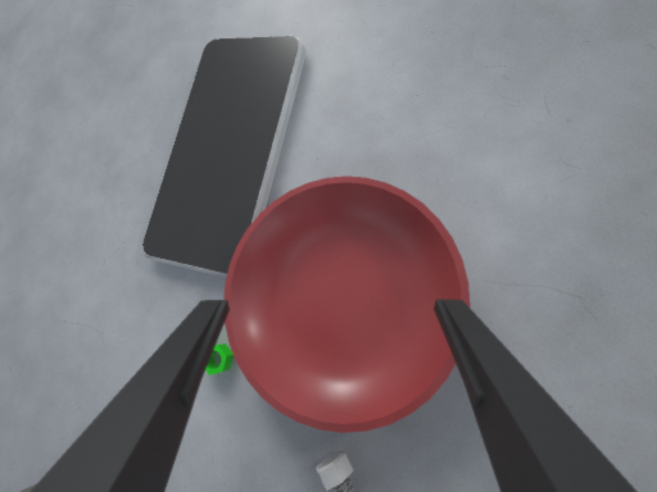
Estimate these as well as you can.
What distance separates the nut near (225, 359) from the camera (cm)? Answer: 15.0
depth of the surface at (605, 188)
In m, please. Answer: 0.127
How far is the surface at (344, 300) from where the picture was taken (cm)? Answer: 14.3
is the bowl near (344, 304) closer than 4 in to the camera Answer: No.
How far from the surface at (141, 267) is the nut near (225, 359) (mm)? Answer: 80
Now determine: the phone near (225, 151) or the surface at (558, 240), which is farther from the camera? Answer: phone near (225, 151)
